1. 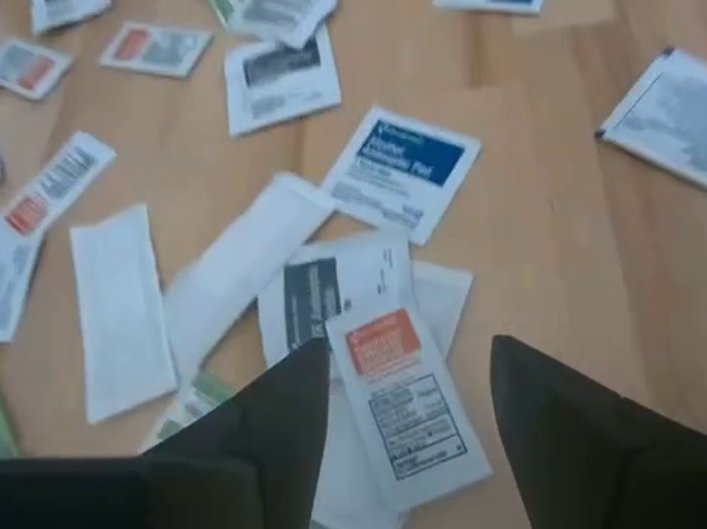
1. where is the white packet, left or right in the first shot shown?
Right
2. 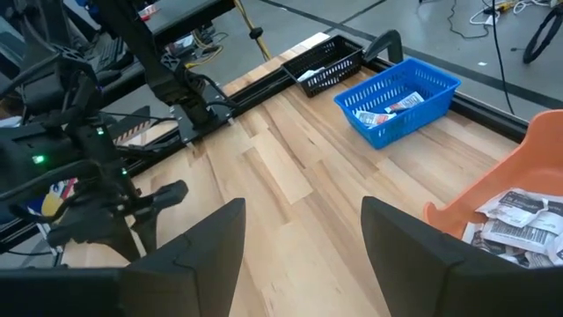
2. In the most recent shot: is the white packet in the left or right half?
Right
